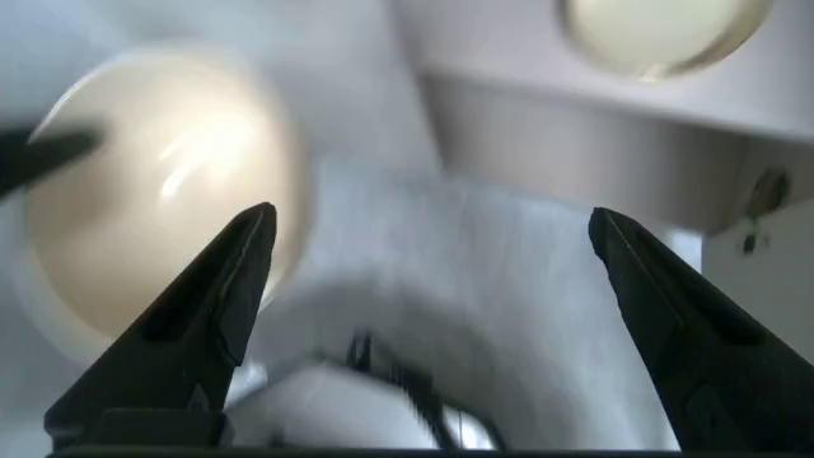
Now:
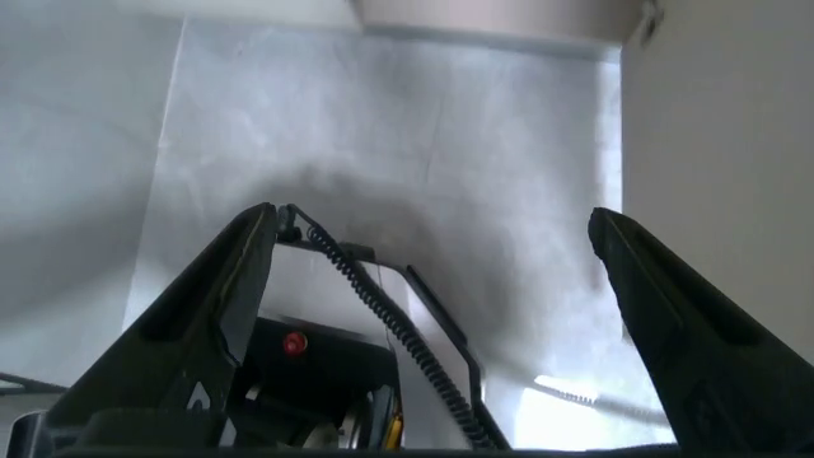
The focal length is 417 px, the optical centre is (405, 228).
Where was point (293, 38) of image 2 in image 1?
[366, 167]
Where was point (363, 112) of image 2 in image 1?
[427, 248]
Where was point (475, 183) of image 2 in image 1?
[536, 337]
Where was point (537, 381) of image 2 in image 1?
out of view
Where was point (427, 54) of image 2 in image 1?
[497, 202]
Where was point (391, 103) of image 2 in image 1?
[456, 243]
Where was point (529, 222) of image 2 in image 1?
[592, 386]
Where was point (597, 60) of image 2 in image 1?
[668, 230]
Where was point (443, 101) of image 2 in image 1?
[509, 248]
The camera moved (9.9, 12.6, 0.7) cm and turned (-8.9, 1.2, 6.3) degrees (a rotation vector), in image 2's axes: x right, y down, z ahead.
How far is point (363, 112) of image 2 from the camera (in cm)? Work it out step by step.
Match in image 1: (427, 248)
Lens distortion: small
Corrected for the turn = (427, 248) rotated by (8.9, -1.2, -6.3) degrees = (417, 181)
Parallax in y = 181 - 112 = 69 px
Pixels from centre = 181 - 228 = -47 px
Depth = (focal length × move down - pixels from centre × move ahead) / parallax = (417 × 12.6 - (-47) × 0.7) / 69 = (5254.2 - (-32.9)) / 69 = 5287.1 / 69 = 76.6 cm
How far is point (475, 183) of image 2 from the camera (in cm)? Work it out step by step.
Match in image 1: (536, 337)
Lens distortion: small
Corrected for the turn = (536, 337) rotated by (8.9, -1.2, -6.3) degrees = (531, 256)
Parallax in y = 256 - 183 = 73 px
Pixels from centre = 256 - 228 = 28 px
Depth = (focal length × move down - pixels from centre × move ahead) / parallax = (417 × 12.6 - 28 × 0.7) / 73 = (5254.2 - 19.6) / 73 = 5234.6 / 73 = 71.7 cm
